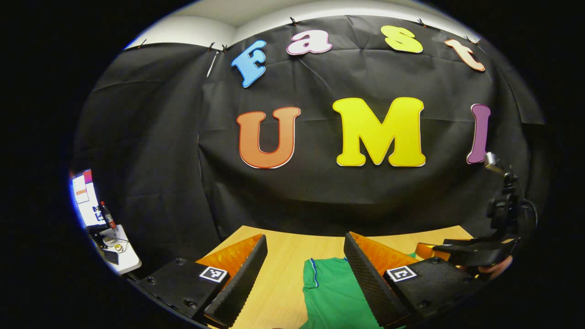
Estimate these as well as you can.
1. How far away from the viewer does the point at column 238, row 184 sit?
24.3 inches
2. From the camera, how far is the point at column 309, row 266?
13.1 inches
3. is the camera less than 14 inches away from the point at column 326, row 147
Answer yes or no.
no
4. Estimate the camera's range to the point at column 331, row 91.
18.5 inches
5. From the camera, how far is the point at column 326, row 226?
22.0 inches
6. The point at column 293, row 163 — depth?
21.8 inches
